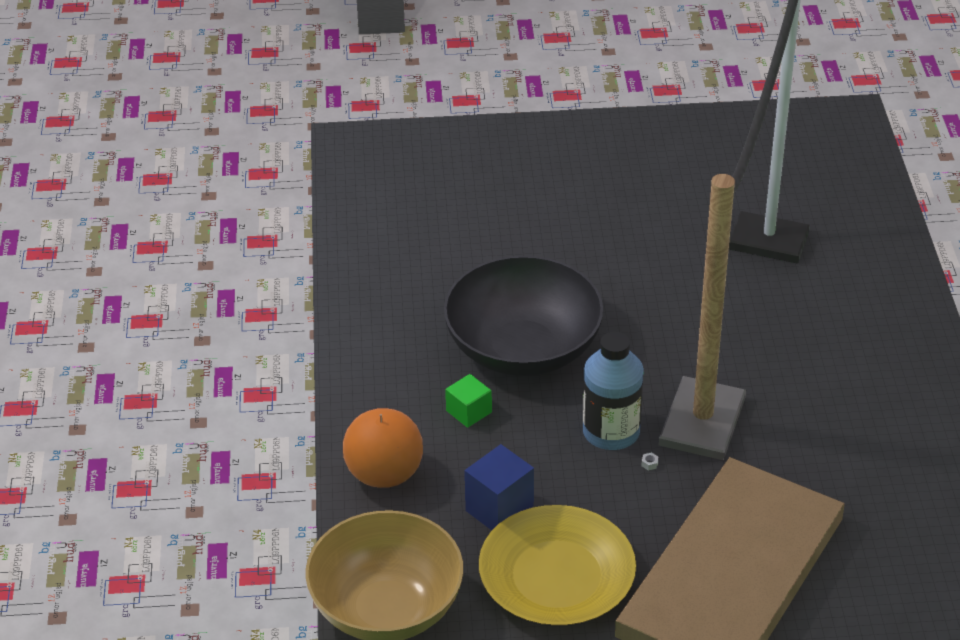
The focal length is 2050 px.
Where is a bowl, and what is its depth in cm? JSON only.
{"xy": [384, 575], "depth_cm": 204.3}
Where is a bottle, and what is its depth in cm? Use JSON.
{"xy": [612, 394], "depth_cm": 211.8}
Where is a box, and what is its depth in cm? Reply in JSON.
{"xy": [733, 560], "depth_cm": 202.4}
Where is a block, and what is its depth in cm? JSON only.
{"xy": [468, 400], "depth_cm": 218.2}
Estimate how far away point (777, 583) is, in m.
2.002
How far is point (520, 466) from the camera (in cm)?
207.4
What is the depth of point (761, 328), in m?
2.311
